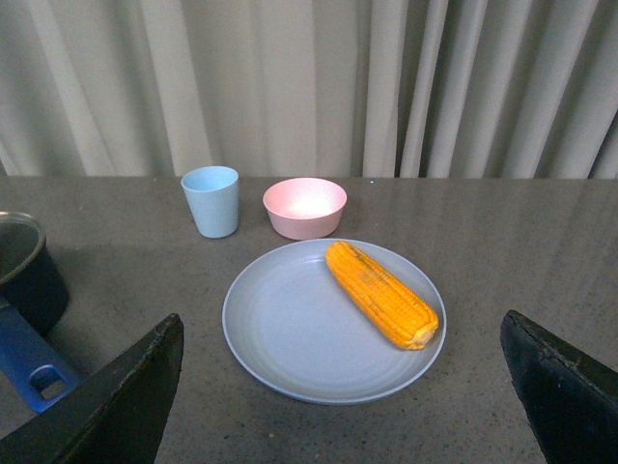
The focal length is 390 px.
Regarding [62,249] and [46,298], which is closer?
[46,298]

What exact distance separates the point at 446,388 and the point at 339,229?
276 mm

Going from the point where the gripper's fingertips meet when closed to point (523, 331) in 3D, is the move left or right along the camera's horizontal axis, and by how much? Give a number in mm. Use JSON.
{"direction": "right", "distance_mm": 43}

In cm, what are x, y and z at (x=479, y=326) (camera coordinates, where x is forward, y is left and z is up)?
(40.8, -18.1, -9.6)

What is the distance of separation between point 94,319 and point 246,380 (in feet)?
0.642

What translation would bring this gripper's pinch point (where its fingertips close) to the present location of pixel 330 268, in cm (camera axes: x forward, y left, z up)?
(34.9, -1.7, -1.4)

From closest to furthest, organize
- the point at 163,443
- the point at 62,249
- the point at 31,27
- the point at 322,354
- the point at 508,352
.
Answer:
the point at 508,352 → the point at 163,443 → the point at 322,354 → the point at 62,249 → the point at 31,27

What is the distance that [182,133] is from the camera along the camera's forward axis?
26.25 inches

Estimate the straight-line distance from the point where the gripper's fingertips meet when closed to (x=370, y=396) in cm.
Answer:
24.5

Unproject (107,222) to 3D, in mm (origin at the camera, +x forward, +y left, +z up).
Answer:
(589, 311, 21)

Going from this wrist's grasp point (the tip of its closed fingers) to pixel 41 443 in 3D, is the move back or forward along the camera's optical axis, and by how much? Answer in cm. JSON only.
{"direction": "back", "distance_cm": 4.1}

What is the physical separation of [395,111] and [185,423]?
0.533 metres

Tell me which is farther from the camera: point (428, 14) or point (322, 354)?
point (428, 14)

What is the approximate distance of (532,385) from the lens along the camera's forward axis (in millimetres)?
87

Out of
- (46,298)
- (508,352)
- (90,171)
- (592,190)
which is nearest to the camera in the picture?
(508,352)

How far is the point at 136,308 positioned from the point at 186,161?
349mm

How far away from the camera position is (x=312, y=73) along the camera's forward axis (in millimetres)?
590

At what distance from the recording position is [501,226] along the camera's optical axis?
57.3 cm

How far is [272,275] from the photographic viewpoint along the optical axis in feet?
1.497

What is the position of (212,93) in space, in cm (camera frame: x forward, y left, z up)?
(63.8, 16.0, 23.9)

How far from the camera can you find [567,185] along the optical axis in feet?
2.275

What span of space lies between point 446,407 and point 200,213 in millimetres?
371

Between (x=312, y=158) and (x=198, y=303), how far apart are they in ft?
1.151

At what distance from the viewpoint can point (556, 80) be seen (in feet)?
1.950

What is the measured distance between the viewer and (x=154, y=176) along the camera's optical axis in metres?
0.750

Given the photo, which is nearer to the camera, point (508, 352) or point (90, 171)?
point (508, 352)

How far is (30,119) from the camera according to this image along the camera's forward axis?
69.1 cm
